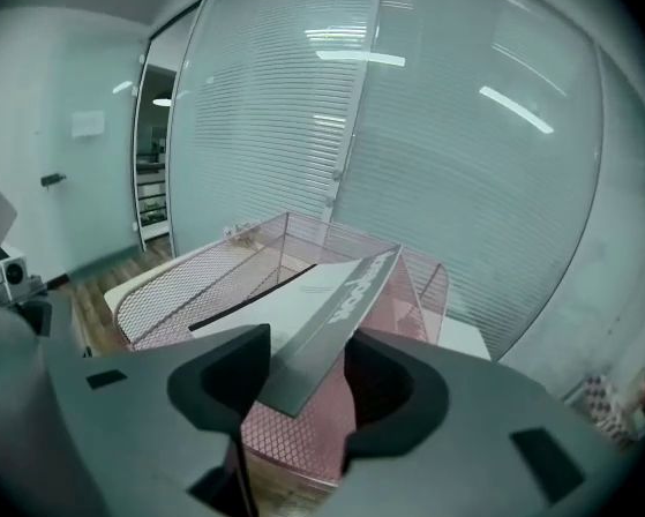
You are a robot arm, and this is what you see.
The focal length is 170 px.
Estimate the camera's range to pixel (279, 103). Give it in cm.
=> About 50.2 centimetres.
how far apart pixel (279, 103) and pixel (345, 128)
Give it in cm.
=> It comes to 28.4 centimetres.
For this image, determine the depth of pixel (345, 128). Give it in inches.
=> Looks like 19.3 inches.
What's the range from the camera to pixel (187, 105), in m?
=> That's 0.583 metres.
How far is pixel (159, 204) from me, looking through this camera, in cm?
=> Estimated at 200.0 centimetres.
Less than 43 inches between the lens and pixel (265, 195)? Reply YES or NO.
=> YES
